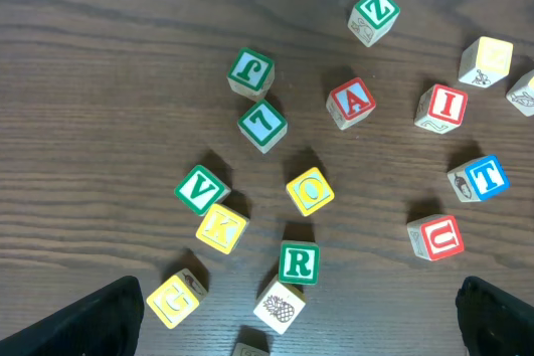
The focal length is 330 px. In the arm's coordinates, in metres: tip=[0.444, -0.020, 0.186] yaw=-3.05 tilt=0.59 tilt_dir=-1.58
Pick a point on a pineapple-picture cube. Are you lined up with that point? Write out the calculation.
Pineapple-picture cube: pixel (280, 305)
Going straight down, the gripper lands at: (282, 250)
Offset right in the picture ≈ -0.001 m
Offset up in the picture ≈ -0.041 m
Picture right, in the arm's axes = (cos(yaw), sin(yaw)) = (cos(-3.05), sin(-3.05)) = (-0.996, -0.091)
Picture up, in the arm's axes = (-sin(yaw), cos(yaw)) = (0.091, -0.996)
Move = offset right × picture right + offset up × picture up = -0.001 × (-0.996, -0.091) + (-0.041) × (0.091, -0.996) = (-0.003, 0.041) m
Target = tip + move = (0.444, -0.020) + (-0.003, 0.041) = (0.441, 0.021) m
Length of the move = √((-0.003)² + 0.041²) = 0.041 m
Lined up (within 0.02 m)? 0.041 ≥ 0.02, so no
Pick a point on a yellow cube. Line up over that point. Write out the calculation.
Yellow cube: pixel (309, 189)
Going straight down, the gripper lands at: (282, 250)
Offset right in the picture ≈ 0.021 m
Offset up in the picture ≈ 0.048 m
Picture right, in the arm's axes = (cos(yaw), sin(yaw)) = (cos(-3.05), sin(-3.05)) = (-0.996, -0.091)
Picture up, in the arm's axes = (-sin(yaw), cos(yaw)) = (0.091, -0.996)
Move = offset right × picture right + offset up × picture up = 0.021 × (-0.996, -0.091) + 0.048 × (0.091, -0.996) = (-0.017, -0.050) m
Target = tip + move = (0.444, -0.020) + (-0.017, -0.050) = (0.427, -0.070) m
Length of the move = √((-0.017)² + (-0.050)²) = 0.053 m
Lined up before moving (within 0.02 m)? 0.053 ≥ 0.02, so no
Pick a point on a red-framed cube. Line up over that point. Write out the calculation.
Red-framed cube: pixel (351, 104)
Going straight down, the gripper lands at: (282, 250)
Offset right in the picture ≈ 0.055 m
Offset up in the picture ≈ 0.118 m
Picture right, in the arm's axes = (cos(yaw), sin(yaw)) = (cos(-3.05), sin(-3.05)) = (-0.996, -0.091)
Picture up, in the arm's axes = (-sin(yaw), cos(yaw)) = (0.091, -0.996)
Move = offset right × picture right + offset up × picture up = 0.055 × (-0.996, -0.091) + 0.118 × (0.091, -0.996) = (-0.044, -0.123) m
Target = tip + move = (0.444, -0.020) + (-0.044, -0.123) = (0.400, -0.143) m
Length of the move = √((-0.044)² + (-0.123)²) = 0.131 m
Lined up before moving (within 0.02 m)? 0.131 ≥ 0.02, so no
